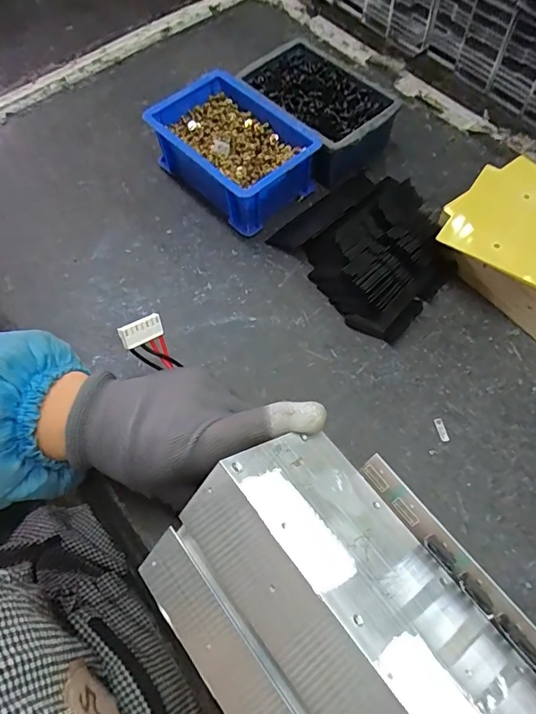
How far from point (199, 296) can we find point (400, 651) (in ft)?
1.021

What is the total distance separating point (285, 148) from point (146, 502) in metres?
0.328

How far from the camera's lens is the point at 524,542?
0.326m

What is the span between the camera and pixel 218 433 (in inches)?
10.21

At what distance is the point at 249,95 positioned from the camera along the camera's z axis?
465 millimetres

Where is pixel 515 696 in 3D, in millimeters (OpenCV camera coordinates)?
(112, 153, 212)

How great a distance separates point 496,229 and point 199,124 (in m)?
0.286

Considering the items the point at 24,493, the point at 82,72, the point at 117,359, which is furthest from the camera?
the point at 82,72

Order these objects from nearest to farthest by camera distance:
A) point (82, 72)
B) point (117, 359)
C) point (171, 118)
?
point (117, 359)
point (171, 118)
point (82, 72)

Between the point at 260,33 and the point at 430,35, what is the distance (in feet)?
0.652

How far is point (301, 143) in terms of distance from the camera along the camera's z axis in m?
0.435

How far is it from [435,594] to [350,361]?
0.197m

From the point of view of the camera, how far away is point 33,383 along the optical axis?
295mm

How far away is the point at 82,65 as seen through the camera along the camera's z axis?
0.555m

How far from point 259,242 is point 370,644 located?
347 mm

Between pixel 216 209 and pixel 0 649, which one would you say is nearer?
pixel 0 649

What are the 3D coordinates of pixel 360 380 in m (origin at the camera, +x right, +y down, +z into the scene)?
(0.074, 0.019, 0.386)

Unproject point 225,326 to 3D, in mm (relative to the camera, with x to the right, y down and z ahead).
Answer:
(-36, -26, 410)

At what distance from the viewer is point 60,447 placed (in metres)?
0.293

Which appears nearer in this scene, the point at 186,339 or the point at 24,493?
the point at 24,493

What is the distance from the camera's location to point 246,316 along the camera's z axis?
0.414 m

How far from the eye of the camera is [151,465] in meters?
0.268

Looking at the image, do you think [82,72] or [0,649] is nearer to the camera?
[0,649]
